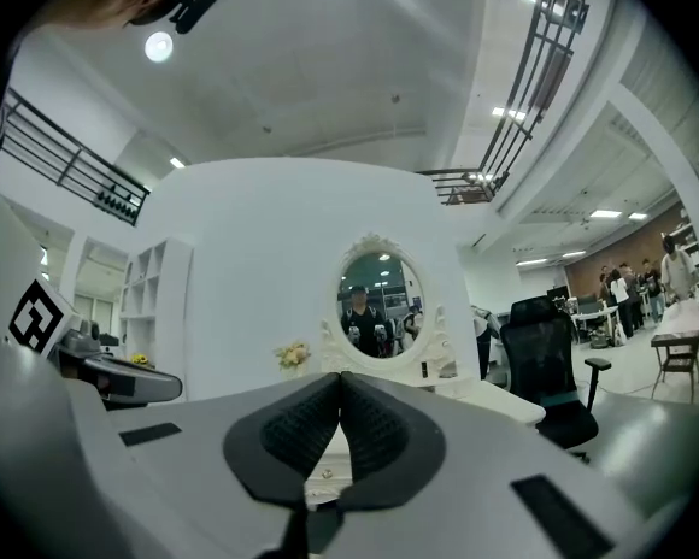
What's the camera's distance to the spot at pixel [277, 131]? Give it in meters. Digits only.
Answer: 4.00
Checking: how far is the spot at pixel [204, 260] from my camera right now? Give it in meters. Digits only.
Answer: 1.30
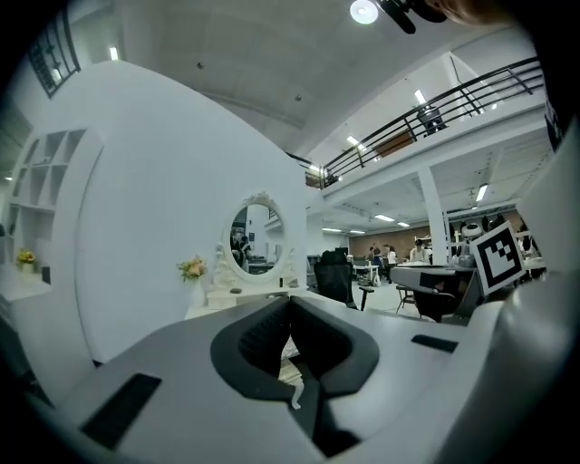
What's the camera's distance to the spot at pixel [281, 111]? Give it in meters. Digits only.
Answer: 4.29
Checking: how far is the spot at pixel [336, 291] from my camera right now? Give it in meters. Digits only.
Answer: 1.68
